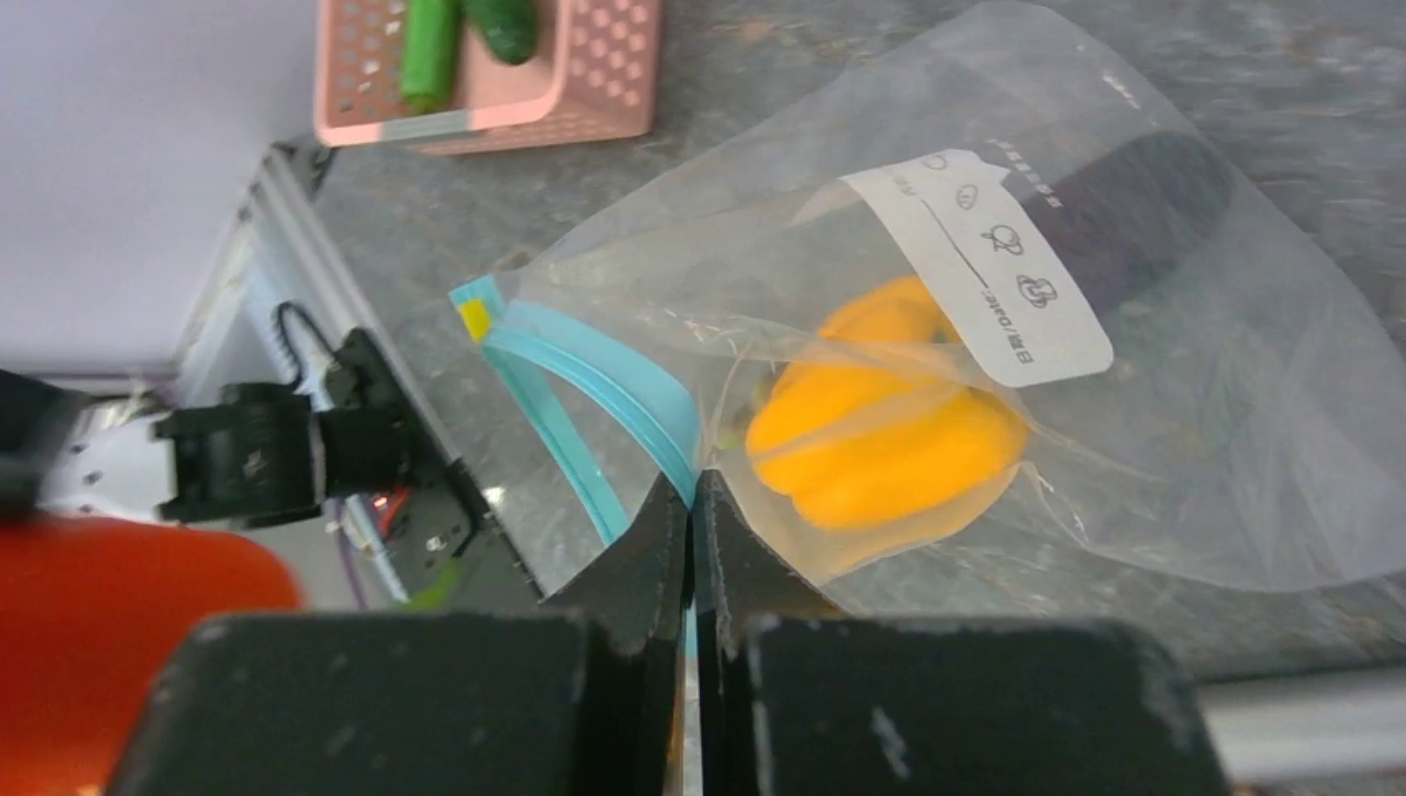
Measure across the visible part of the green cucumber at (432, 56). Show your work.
Real size ~ 3.3 cm
Endpoints: (403, 54), (456, 59)
Size in pixels = sqrt((456 - 403)**2 + (59 - 54)**2) = 53 px
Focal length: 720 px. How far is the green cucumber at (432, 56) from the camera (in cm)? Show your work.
Depth = focal length * real size / size in pixels = 720 * 3.3 / 53 = 44.8 cm
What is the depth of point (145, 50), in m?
0.520
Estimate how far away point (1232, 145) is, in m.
0.265
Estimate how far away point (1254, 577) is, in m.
0.265
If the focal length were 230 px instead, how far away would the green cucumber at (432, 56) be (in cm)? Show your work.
Depth = focal length * real size / size in pixels = 230 * 3.3 / 53 = 14.3 cm
